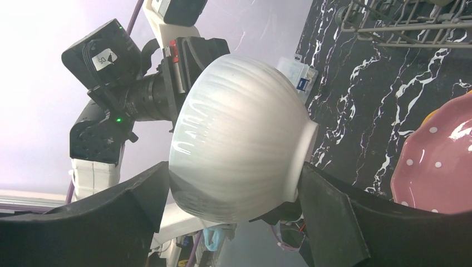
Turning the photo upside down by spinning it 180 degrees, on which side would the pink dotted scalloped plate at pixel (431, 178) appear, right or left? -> left
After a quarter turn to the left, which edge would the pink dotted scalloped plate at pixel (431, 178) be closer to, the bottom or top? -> top
